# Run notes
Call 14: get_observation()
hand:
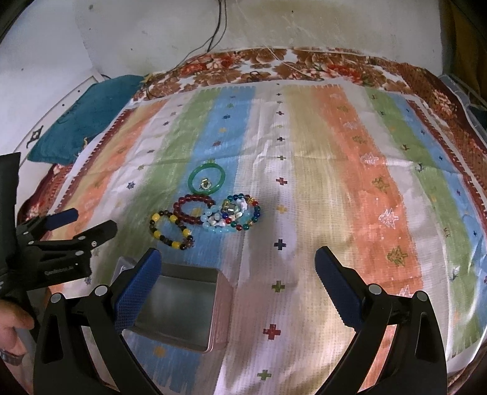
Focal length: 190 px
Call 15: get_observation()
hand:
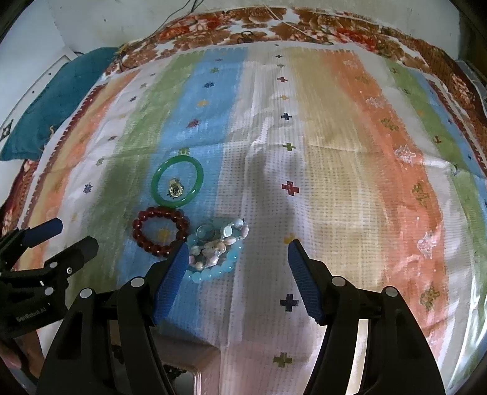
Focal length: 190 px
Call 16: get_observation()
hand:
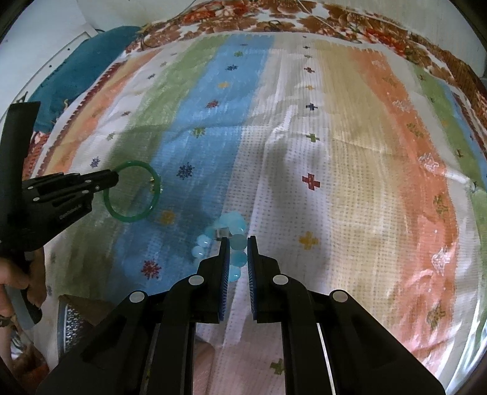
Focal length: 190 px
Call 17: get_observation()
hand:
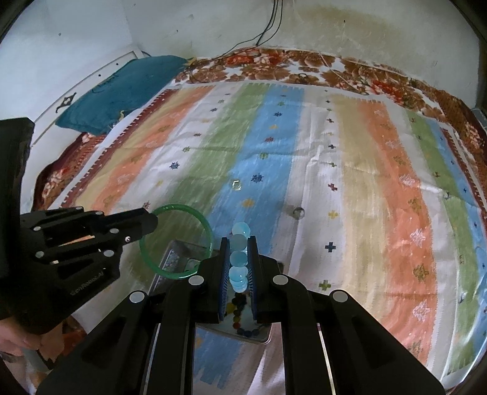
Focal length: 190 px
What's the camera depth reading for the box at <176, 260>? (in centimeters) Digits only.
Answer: 23.3
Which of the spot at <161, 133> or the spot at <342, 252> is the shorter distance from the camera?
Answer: spot at <342, 252>
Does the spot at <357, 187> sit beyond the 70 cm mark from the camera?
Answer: no
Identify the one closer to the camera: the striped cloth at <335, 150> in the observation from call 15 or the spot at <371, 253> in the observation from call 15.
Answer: spot at <371, 253> in the observation from call 15
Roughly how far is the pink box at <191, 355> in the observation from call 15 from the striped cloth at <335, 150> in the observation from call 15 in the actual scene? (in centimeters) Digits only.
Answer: 27.9
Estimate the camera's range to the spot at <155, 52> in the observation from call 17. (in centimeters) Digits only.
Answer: 86.2
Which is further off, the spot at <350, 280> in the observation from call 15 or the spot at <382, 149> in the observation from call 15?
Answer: spot at <382, 149> in the observation from call 15
